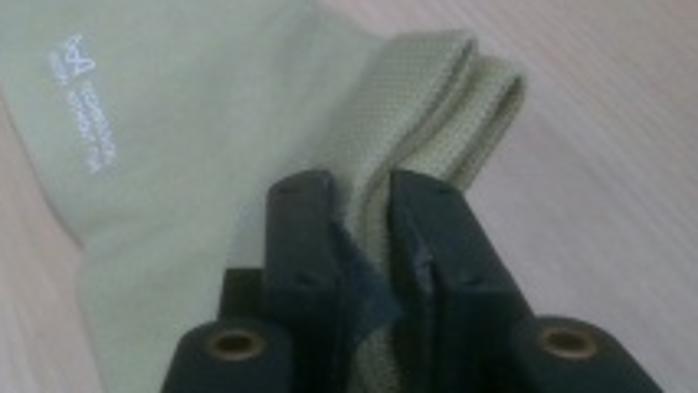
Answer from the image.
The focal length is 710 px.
Nearer to camera: pixel column 634, row 99, or pixel column 388, row 83? Pixel column 388, row 83
So how far away from us is pixel column 158, row 345 in this picture? 14.2 centimetres
Pixel column 683, row 27: more than 10 centimetres from the lens or not? Yes
Camera-to-pixel column 607, row 266 range? 14.7 centimetres
Is pixel column 60, row 175 set back farther from the camera than pixel column 286, row 355? Yes
what is distance between pixel column 683, row 27 and pixel column 60, row 175 14.9 centimetres
Q: distance between pixel column 634, row 99 and pixel column 158, row 345? 11.5 centimetres
Estimate the distance that separates pixel column 388, row 83 and pixel column 607, row 266. 6.4 centimetres
